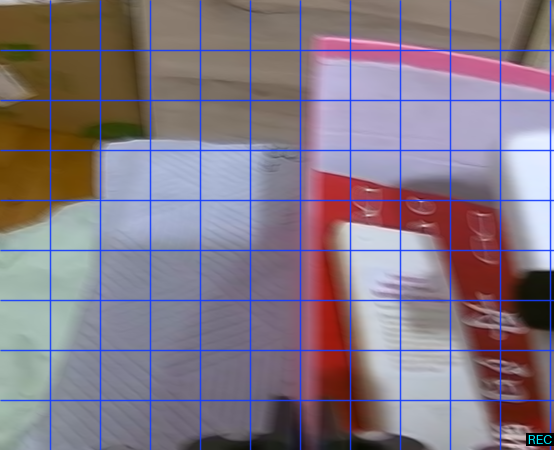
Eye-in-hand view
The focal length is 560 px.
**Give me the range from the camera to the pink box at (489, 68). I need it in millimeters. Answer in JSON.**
{"estimate_mm": 259}

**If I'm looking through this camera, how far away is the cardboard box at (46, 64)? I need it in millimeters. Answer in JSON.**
{"estimate_mm": 784}

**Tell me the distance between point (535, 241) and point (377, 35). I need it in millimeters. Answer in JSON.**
{"estimate_mm": 500}

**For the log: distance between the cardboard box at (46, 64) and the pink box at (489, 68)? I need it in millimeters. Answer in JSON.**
{"estimate_mm": 716}

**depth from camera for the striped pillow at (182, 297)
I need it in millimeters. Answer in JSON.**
{"estimate_mm": 290}

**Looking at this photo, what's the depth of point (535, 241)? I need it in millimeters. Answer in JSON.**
{"estimate_mm": 173}

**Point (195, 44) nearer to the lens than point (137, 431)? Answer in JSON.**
{"estimate": false}

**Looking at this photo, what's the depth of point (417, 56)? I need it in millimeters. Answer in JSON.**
{"estimate_mm": 259}

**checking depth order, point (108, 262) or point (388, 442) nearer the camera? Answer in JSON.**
{"estimate": "point (388, 442)"}

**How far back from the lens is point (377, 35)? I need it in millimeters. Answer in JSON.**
{"estimate_mm": 618}

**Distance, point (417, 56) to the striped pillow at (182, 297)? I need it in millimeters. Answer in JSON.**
{"estimate_mm": 171}

